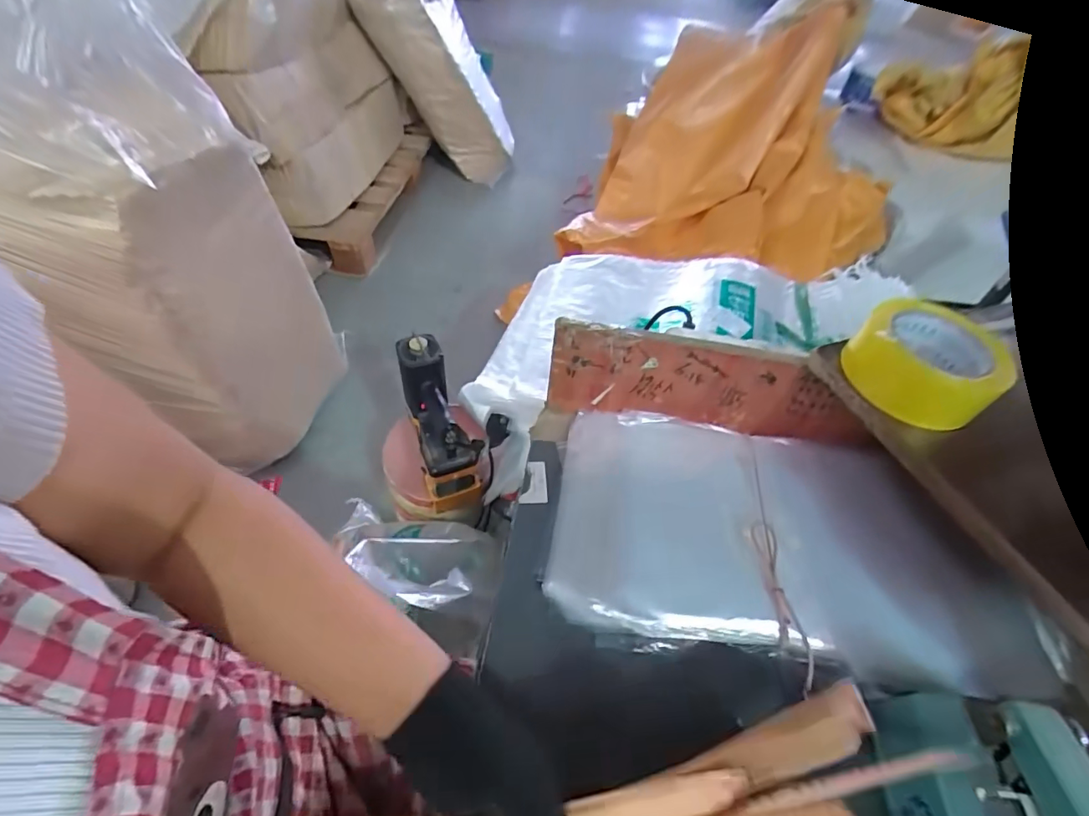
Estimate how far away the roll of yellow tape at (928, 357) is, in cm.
45.0
